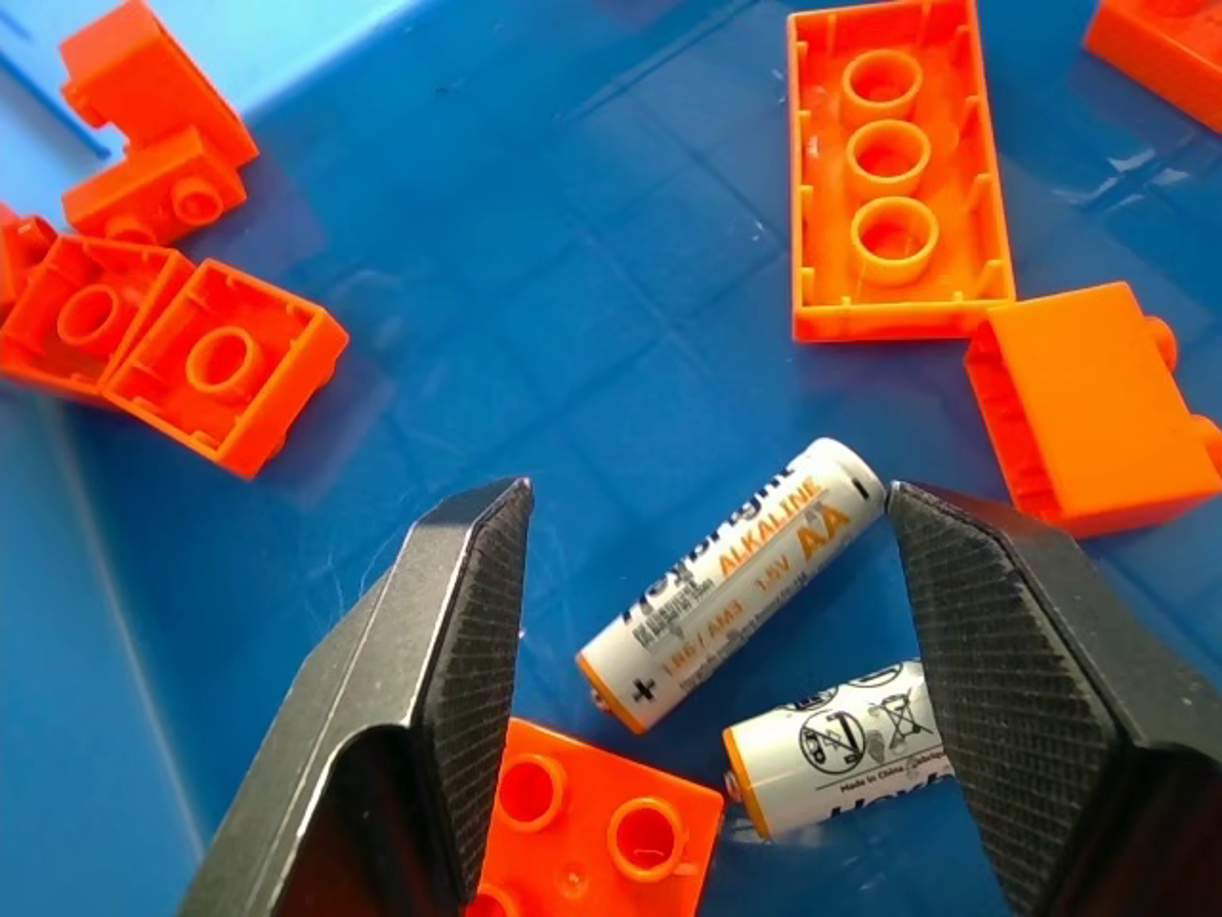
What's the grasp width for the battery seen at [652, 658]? 0.6 in.
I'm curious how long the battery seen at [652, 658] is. 2.1 in.
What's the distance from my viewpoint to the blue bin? 6.2 in.
